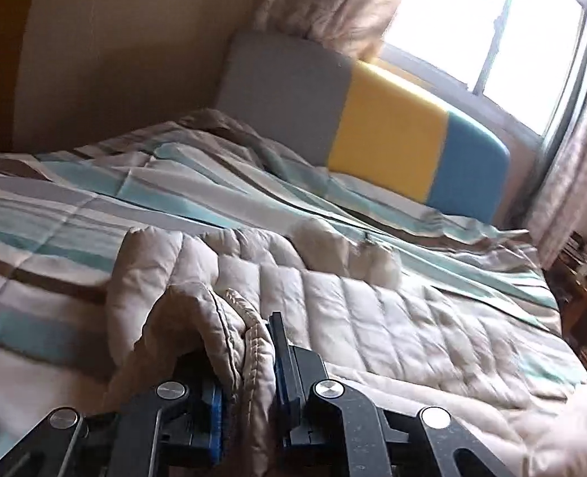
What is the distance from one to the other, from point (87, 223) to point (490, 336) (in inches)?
21.78

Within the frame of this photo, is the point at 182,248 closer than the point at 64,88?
Yes

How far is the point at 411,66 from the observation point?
1.261 meters

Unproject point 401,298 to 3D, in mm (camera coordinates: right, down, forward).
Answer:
(129, 71, 399)

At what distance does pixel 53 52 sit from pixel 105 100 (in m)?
0.351

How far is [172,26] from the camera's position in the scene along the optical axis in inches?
42.06

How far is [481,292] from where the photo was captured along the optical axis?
77.6 cm

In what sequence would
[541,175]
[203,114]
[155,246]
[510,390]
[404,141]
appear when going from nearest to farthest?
[155,246], [510,390], [203,114], [404,141], [541,175]

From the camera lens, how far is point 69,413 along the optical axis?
6.1 cm

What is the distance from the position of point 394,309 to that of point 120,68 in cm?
131.2

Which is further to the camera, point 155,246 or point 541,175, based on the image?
point 541,175

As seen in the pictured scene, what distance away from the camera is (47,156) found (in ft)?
1.625

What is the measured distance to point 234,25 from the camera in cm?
108.7

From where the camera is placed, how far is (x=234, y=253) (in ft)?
1.198

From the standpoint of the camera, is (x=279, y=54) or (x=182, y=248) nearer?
(x=182, y=248)

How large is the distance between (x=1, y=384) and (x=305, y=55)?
3.442 ft

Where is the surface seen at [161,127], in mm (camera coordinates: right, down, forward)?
(-318, -275, 782)

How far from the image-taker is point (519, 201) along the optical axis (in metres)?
1.490

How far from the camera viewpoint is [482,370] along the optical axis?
0.373 meters

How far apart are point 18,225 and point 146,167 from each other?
0.308 meters

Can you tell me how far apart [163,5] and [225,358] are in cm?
137.4

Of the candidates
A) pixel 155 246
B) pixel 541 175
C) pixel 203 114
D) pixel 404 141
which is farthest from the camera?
pixel 541 175

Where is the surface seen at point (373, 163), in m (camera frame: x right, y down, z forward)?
(0.251, -0.231, 1.054)
